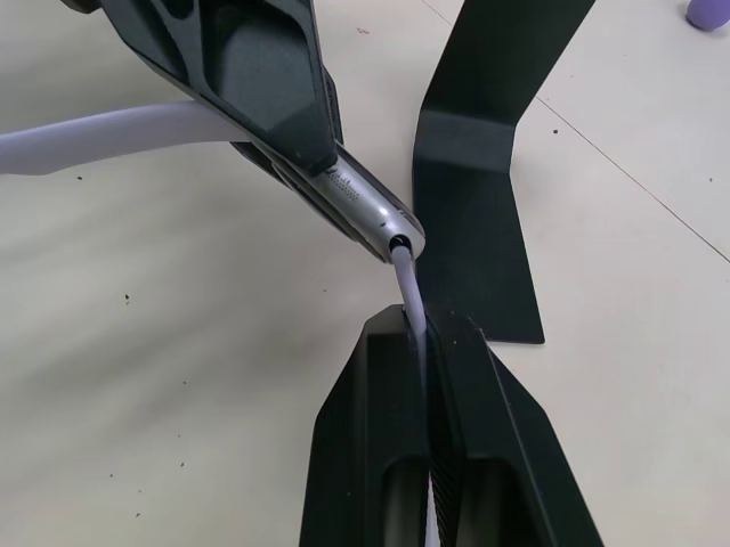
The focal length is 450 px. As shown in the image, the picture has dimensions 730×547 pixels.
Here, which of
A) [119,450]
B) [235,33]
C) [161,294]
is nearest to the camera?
[235,33]

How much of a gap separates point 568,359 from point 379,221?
14.4 cm

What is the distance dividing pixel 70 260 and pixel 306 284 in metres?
0.087

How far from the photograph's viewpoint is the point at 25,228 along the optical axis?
0.166 m

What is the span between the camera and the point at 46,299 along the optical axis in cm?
15.4

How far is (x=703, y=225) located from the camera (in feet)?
0.843

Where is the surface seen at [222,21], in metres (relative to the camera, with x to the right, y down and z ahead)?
(-0.021, -0.036, 0.065)

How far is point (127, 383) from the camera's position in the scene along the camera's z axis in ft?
0.480

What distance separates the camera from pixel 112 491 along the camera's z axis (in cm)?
13.0

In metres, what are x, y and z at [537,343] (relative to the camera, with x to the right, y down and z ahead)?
(0.073, 0.031, 0.187)

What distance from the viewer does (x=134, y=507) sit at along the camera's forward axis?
130 mm

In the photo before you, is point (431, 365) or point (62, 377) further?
point (62, 377)

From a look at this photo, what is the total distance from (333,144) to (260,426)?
0.107m

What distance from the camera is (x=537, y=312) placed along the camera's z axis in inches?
7.64

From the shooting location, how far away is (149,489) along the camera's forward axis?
0.133 m

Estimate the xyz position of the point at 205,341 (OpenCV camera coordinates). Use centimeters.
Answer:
(-5.7, 2.6, 15.9)

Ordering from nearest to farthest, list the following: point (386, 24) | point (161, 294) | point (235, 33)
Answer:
1. point (235, 33)
2. point (161, 294)
3. point (386, 24)

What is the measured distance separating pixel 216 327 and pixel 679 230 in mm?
252

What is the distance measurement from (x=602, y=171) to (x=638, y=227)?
4.1 centimetres

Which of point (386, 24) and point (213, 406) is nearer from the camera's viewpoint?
point (213, 406)

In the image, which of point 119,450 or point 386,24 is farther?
point 386,24

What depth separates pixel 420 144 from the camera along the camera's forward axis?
0.230 m

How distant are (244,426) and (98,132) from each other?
0.345 ft
